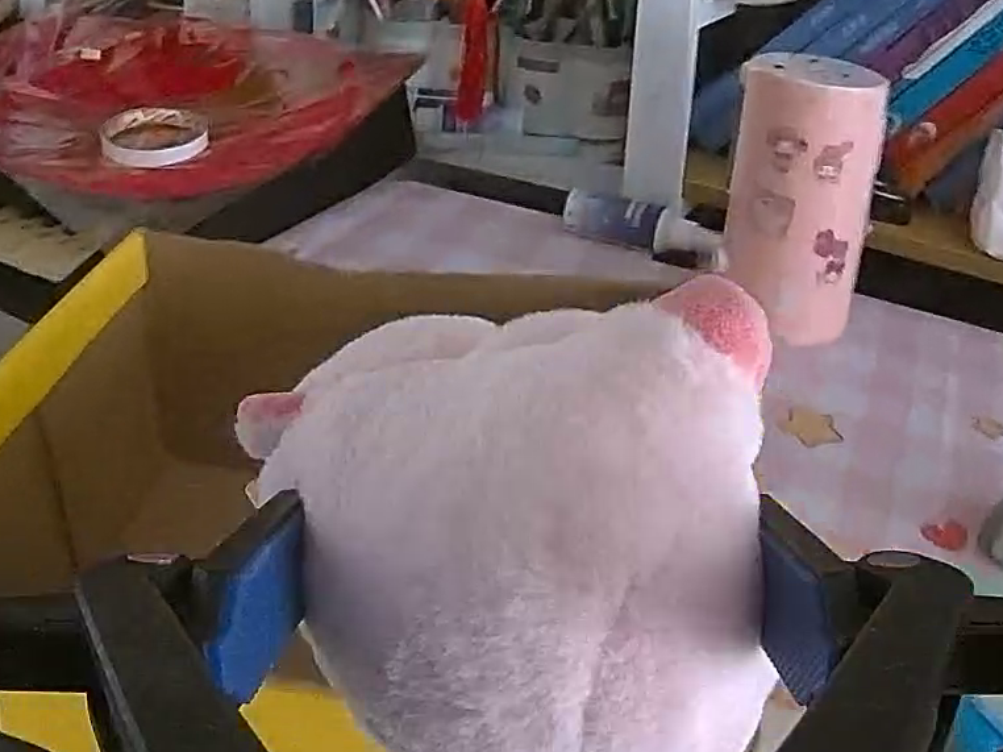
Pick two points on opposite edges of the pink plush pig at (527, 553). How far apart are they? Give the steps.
Actual size ≈ 5.8 cm
Endpoints: (305, 585), (760, 521)
Size in pixels = √((760 - 305)² + (585 - 521)²) = 459 px
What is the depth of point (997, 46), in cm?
63.8
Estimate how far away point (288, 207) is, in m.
0.692
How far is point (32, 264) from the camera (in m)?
0.603
